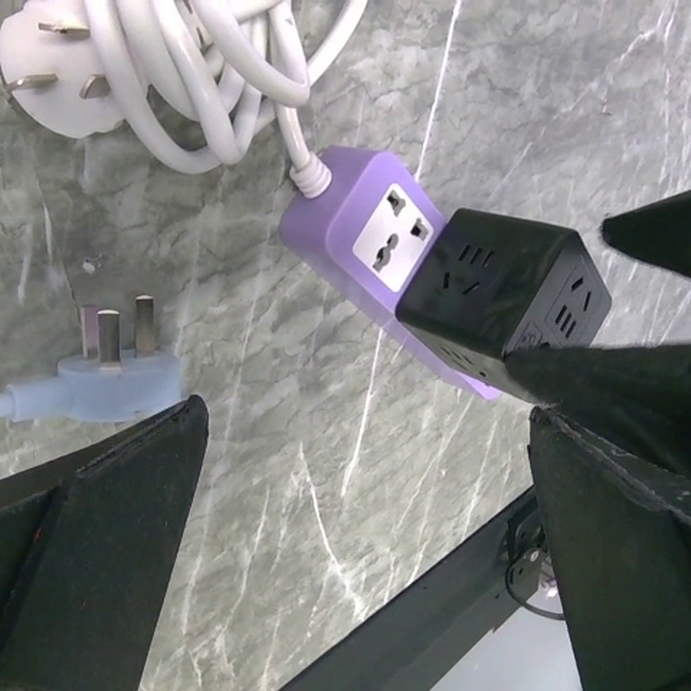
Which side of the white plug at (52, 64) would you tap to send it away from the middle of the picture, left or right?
right
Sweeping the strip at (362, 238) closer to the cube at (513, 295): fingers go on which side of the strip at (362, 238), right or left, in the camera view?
left
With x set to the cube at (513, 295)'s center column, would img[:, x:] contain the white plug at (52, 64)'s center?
no
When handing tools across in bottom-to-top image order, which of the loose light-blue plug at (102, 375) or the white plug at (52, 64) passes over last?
the white plug
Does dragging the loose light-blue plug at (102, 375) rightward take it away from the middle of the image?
no
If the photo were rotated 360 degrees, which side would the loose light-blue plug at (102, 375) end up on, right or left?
left
